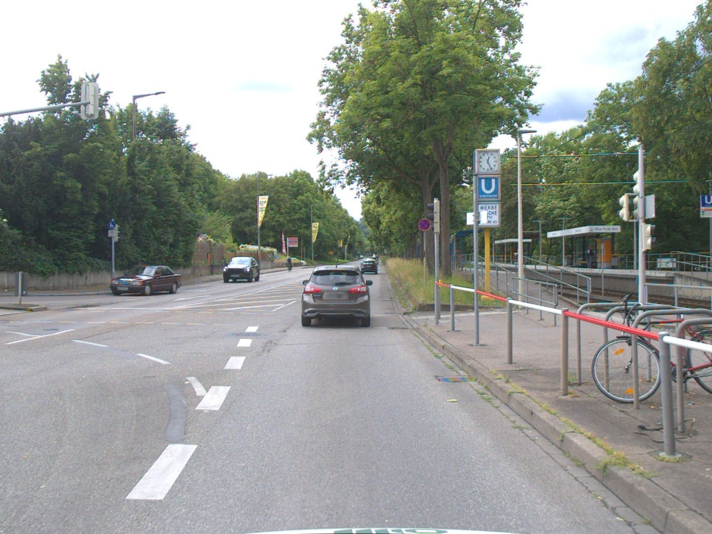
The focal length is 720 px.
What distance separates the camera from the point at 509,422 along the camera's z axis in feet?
23.9

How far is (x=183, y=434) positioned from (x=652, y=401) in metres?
4.68

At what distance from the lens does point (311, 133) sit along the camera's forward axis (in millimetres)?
32588

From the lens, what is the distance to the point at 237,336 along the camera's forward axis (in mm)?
15977

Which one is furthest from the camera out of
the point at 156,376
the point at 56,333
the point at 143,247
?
the point at 143,247

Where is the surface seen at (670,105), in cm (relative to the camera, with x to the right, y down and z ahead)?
(1608, -785, 3677)

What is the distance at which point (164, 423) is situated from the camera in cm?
707

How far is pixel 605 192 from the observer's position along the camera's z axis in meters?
50.6

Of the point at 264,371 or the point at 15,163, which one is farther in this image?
the point at 15,163

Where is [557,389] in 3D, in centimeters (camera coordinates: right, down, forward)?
(233, 135, 832)

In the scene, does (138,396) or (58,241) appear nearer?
(138,396)

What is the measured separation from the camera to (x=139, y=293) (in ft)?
107

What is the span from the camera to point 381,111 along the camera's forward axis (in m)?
23.4

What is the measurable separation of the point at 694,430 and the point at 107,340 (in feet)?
39.4

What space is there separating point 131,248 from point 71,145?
302 inches

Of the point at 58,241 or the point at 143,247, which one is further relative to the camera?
the point at 143,247

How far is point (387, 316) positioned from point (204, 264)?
42.4 meters

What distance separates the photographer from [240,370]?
10677 mm

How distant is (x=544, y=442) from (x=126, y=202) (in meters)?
36.0

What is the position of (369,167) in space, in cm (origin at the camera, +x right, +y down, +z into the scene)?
(64, -449, 3417)

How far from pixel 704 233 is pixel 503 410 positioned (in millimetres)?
52643

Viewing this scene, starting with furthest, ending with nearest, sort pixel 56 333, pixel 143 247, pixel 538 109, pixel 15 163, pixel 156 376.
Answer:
pixel 143 247
pixel 15 163
pixel 538 109
pixel 56 333
pixel 156 376

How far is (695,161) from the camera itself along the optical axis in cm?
3863
